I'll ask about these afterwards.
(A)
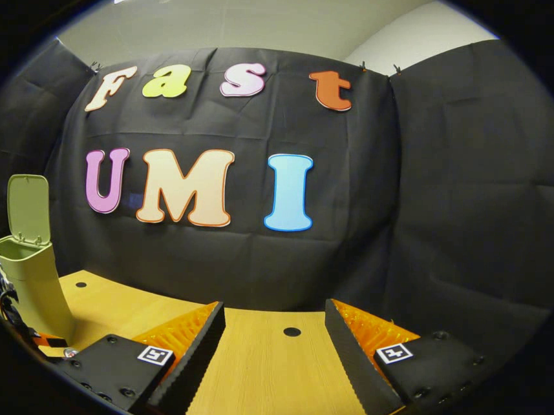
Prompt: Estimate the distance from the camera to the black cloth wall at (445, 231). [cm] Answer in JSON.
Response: {"answer_cm": 50.9}

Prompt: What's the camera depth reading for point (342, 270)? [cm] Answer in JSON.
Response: {"answer_cm": 71.6}

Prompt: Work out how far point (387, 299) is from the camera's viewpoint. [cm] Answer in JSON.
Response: {"answer_cm": 68.5}

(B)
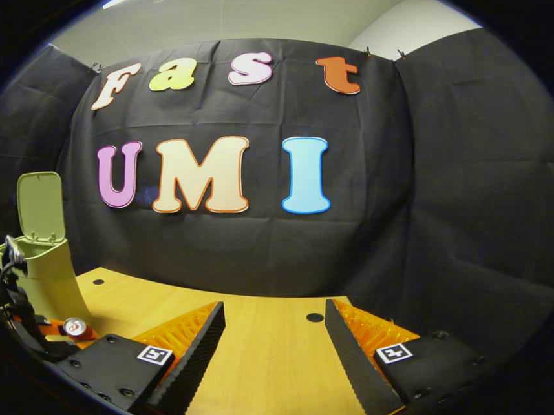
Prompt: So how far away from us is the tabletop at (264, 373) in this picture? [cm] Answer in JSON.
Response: {"answer_cm": 31.0}

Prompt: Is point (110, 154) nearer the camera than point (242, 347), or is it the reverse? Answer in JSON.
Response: {"answer": "point (242, 347)"}

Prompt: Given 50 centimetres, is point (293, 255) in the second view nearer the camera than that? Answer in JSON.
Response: {"answer": false}

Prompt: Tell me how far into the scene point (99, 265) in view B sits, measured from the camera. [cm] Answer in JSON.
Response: {"answer_cm": 68.8}

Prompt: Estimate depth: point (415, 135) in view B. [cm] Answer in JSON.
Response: {"answer_cm": 68.3}

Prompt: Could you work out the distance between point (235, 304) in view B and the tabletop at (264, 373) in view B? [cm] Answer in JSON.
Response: {"answer_cm": 33.6}

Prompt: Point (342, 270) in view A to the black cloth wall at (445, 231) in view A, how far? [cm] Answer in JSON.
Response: {"answer_cm": 39.7}

